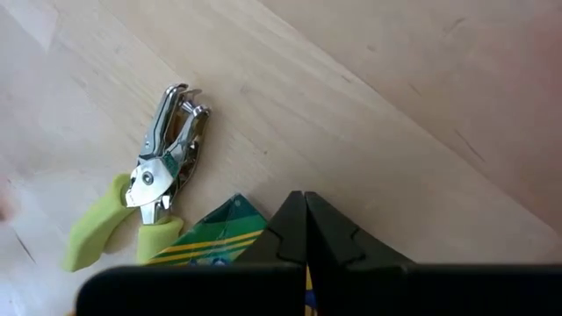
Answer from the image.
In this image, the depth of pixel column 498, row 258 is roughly 9.5 centimeters.
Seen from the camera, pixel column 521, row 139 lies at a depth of 8.7 centimeters.
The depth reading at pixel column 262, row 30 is 11.4 centimeters.
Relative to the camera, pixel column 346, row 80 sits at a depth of 10.5 centimeters.
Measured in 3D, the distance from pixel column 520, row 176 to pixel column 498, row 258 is 2.8 centimeters.
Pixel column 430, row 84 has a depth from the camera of 9.4 centimeters.
